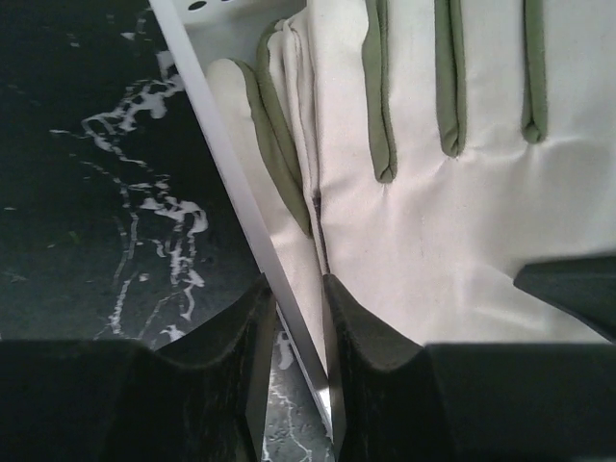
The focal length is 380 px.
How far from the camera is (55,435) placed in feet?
0.096

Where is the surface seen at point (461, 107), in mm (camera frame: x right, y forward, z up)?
(71, 166, 56)

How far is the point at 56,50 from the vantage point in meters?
0.157

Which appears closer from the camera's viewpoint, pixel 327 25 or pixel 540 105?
pixel 327 25

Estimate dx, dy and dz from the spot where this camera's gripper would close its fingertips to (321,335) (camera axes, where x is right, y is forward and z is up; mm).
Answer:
(11, 37, -31)

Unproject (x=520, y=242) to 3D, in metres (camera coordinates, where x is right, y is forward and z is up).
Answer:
(0.105, 0.179, -0.004)

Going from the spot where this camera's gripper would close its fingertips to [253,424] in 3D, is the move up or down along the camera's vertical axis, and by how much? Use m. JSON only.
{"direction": "down", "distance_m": 0.024}

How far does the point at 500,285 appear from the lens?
0.189m

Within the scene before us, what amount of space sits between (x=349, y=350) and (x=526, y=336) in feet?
0.540

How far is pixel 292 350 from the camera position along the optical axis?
0.217 meters

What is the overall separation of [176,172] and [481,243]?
0.500 feet

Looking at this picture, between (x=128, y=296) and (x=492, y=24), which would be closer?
(x=492, y=24)

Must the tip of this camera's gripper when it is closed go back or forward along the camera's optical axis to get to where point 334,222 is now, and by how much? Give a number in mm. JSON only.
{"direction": "forward", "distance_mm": 20}

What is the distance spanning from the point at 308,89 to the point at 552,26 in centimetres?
10.8

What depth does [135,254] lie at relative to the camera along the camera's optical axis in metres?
0.180

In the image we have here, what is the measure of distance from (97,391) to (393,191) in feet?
0.514

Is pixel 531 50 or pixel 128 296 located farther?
pixel 128 296

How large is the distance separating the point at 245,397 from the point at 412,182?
0.132m

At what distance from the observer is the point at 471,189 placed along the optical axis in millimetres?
178

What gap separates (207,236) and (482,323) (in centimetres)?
14.9

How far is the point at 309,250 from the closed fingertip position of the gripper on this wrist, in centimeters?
3.2

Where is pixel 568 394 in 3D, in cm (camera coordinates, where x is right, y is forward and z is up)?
(2.2, 3.1, -1.3)

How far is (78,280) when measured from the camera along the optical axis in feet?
0.570

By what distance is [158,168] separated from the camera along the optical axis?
0.583ft

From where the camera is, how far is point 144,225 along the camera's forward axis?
0.590 feet
